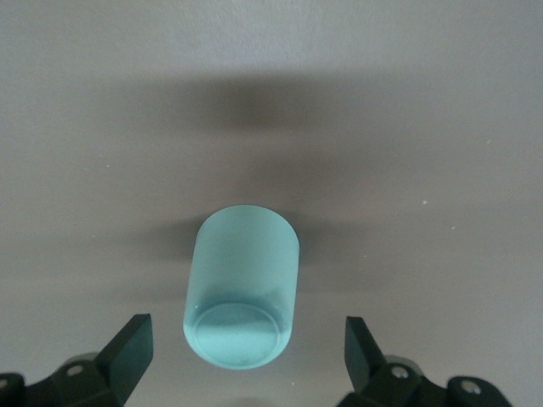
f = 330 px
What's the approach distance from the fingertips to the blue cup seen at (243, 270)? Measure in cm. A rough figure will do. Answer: Approx. 1 centimeter.
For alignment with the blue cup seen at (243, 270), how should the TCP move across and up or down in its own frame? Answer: Move the gripper 5 millimeters to the left and 24 millimeters up.
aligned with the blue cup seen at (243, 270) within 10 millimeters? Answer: Nope.
